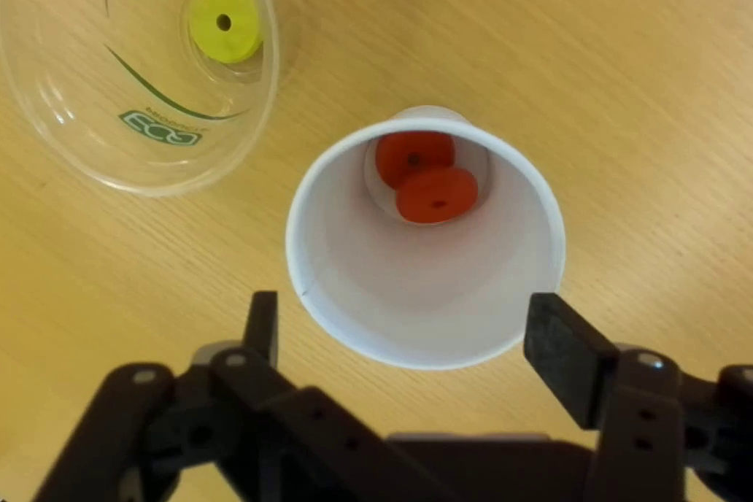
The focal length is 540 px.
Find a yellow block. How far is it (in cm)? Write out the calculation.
Position in the image: (224, 42)
Edges: (188, 24), (259, 18)
Size in pixels = √((259 - 188)² + (24 - 18)²) = 71 px
Physical size ≈ 3.5 cm
Depth = focal length · physical size / size in pixels = 540 · 3.5 / 71 = 26.6 cm
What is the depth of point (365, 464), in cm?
8.0
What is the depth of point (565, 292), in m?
0.28
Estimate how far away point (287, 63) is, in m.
0.27
